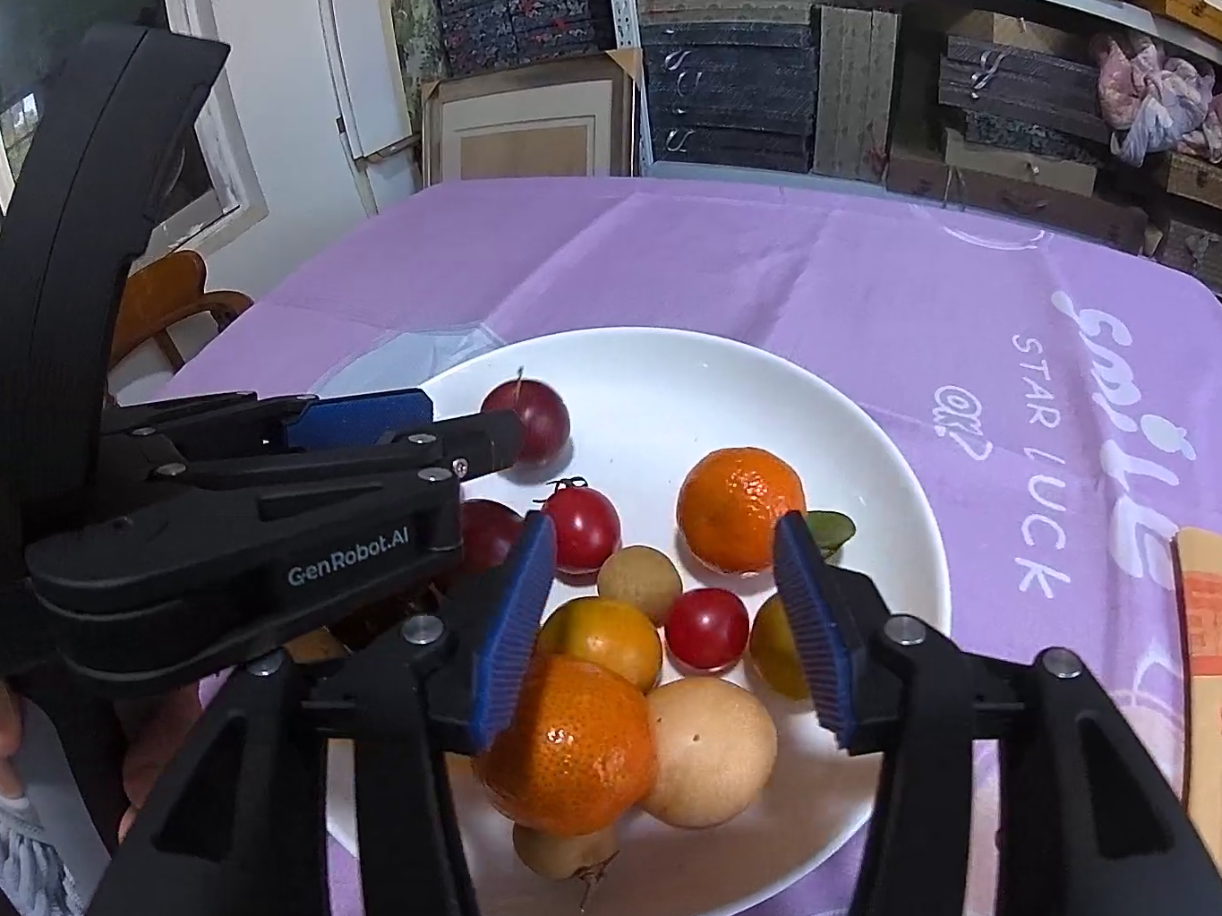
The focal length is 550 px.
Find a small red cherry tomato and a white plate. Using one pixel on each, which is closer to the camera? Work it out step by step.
Small red cherry tomato: pixel (583, 517), depth ≈ 19.3 cm
White plate: pixel (653, 399), depth ≈ 26.5 cm
Compare the depths: 19.3 < 26.5
Answer: small red cherry tomato
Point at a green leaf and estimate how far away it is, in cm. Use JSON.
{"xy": [832, 528], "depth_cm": 18.3}
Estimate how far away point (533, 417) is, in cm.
21.9
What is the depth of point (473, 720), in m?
0.062
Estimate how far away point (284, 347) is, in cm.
38.6
